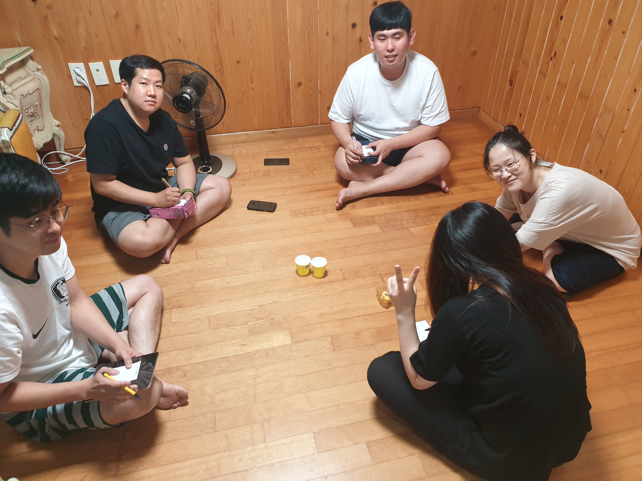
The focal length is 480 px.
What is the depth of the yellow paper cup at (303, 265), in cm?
214.3
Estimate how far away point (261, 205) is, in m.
2.584
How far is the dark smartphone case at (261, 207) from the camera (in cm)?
259.0
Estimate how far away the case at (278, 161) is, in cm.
299.9
